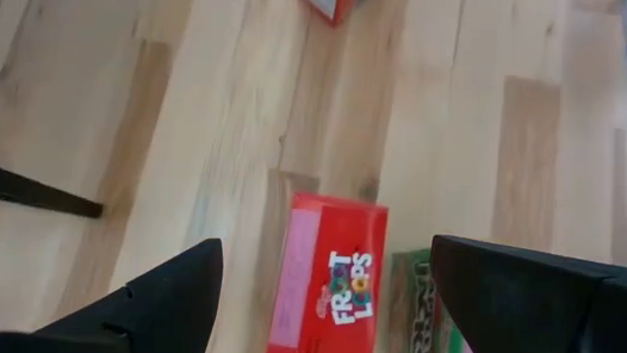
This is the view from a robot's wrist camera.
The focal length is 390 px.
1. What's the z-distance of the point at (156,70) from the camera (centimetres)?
Around 30.2 centimetres.
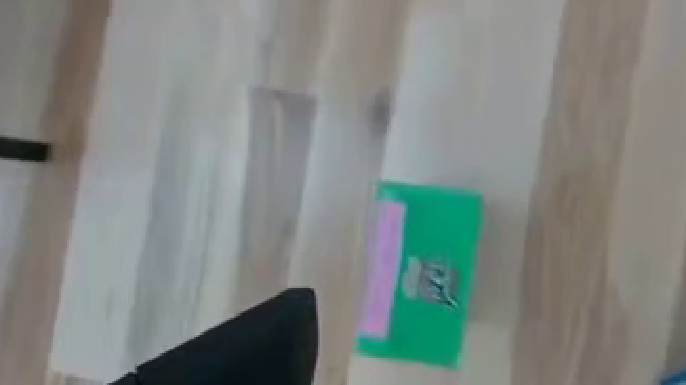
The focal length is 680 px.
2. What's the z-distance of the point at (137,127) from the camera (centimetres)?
Around 42.6 centimetres.
